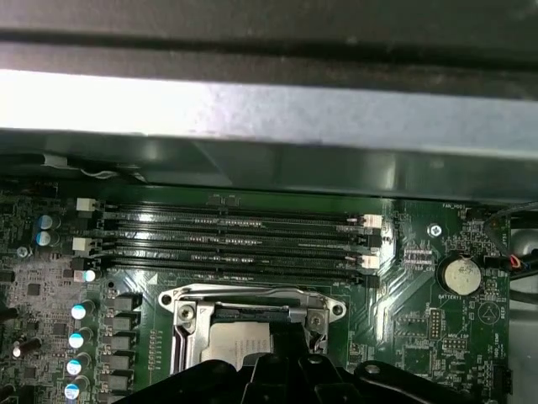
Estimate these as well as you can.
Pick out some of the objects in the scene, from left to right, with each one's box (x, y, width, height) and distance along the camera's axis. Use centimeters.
green motherboard: [0, 181, 509, 222]; 16.8 cm
cylindrical capacitor: [12, 338, 30, 20]; 17.0 cm
cylindrical capacitor: [35, 231, 25, 16]; 17.7 cm
cylindrical capacitor: [38, 215, 23, 15]; 17.7 cm
cylindrical capacitor: [64, 375, 26, 25]; 17.7 cm
cylindrical capacitor: [66, 353, 26, 23]; 17.6 cm
cylindrical capacitor: [69, 327, 24, 21]; 17.8 cm
cylindrical capacitor: [71, 300, 24, 20]; 17.5 cm
cylindrical capacitor: [83, 269, 19, 13]; 17.6 cm
black RAM slot: [96, 231, 262, 20]; 18.4 cm
black RAM slot: [103, 212, 259, 21]; 18.4 cm
black RAM slot: [105, 247, 252, 22]; 18.4 cm
silver screw: [178, 305, 17, 17]; 17.9 cm
silver screw: [365, 364, 15, 11]; 10.8 cm
silver screw: [427, 224, 15, 13]; 18.5 cm
black cable: [509, 290, 29, 15]; 19.7 cm

